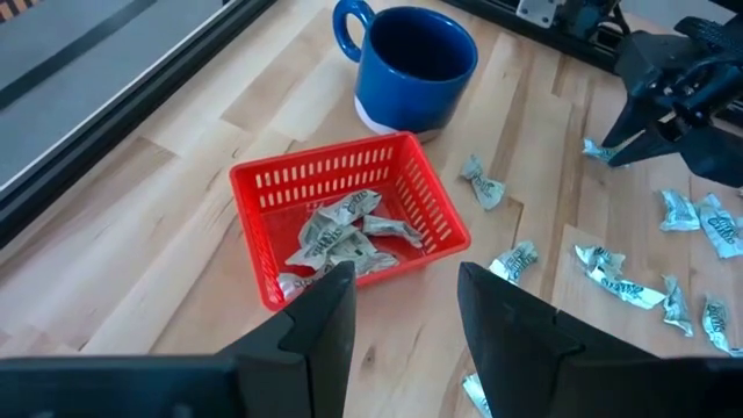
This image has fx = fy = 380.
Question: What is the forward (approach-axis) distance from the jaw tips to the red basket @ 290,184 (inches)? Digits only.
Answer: 7.8

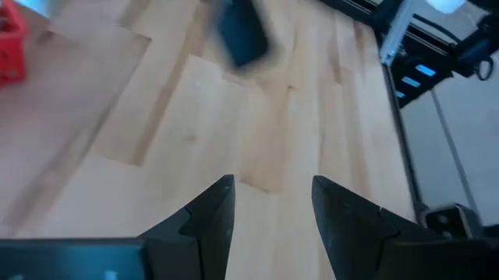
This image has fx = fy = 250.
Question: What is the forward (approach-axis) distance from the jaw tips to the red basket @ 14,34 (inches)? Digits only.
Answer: 3.5

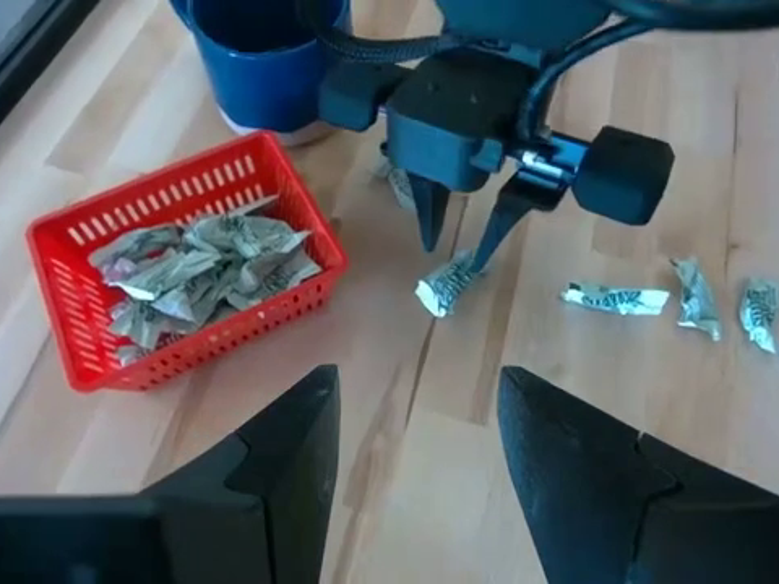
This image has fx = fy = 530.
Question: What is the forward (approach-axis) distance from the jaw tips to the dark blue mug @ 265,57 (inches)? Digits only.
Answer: 9.8

